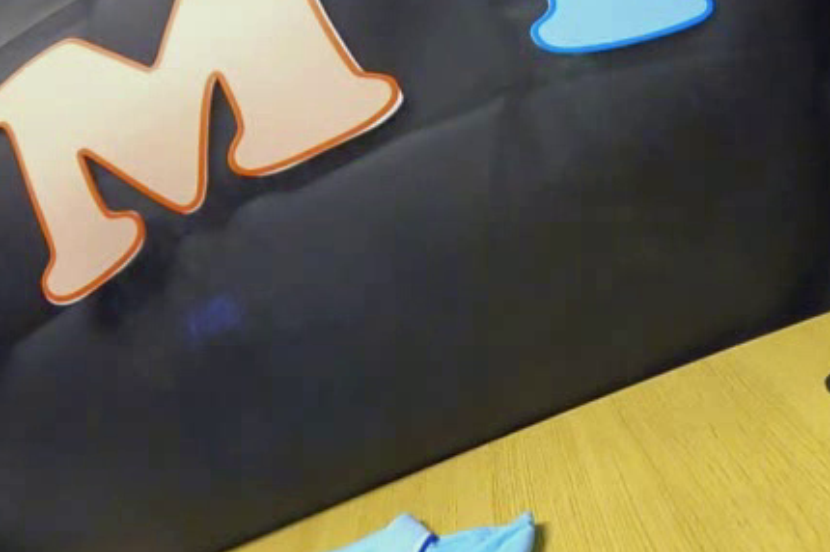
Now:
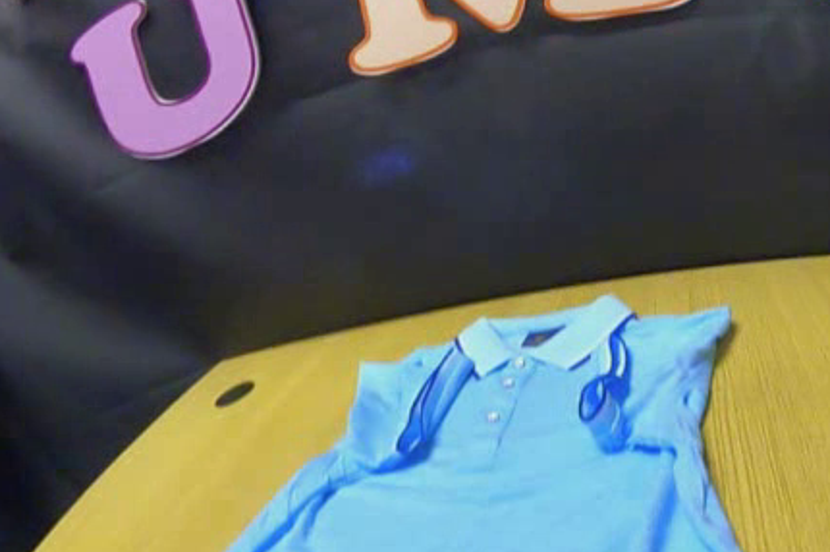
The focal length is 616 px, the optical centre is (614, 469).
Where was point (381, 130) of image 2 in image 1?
[109, 359]
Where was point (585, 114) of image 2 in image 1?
[311, 290]
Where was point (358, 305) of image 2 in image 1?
[163, 547]
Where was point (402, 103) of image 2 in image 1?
[117, 324]
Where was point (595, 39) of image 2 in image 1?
[301, 192]
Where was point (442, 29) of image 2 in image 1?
[127, 226]
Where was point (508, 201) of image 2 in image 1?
[264, 411]
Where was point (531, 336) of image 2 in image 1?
out of view
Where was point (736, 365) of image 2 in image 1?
out of view
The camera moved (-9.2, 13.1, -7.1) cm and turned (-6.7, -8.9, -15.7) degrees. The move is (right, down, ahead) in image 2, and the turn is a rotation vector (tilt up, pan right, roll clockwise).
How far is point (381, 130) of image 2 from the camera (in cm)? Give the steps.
Same point in image 1: (109, 359)
Lens distortion: too large to triangulate
Depth ≈ 52.3 cm
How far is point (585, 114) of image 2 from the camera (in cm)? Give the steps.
Same point in image 1: (311, 290)
Lens distortion: too large to triangulate
Depth ≈ 53.0 cm
